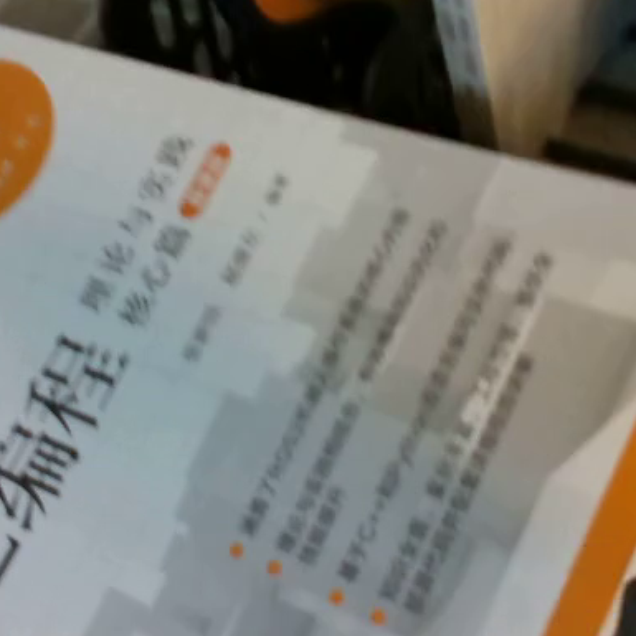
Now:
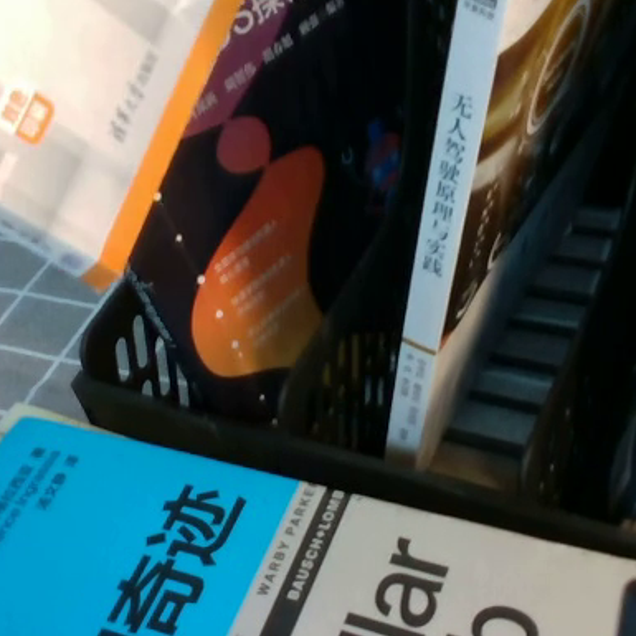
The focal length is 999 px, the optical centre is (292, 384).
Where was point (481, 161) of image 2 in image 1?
out of view
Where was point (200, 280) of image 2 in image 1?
out of view
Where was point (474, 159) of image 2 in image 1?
out of view
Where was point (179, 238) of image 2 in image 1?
out of view
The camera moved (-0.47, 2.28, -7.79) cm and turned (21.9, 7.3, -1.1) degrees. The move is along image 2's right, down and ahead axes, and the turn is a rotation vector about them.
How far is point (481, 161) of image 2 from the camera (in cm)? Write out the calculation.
In image 1: out of view, so can't triangulate
Depth by eye ≈ 25.6 cm
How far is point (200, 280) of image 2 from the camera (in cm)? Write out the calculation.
In image 1: out of view, so can't triangulate
Depth by eye ≈ 36.9 cm
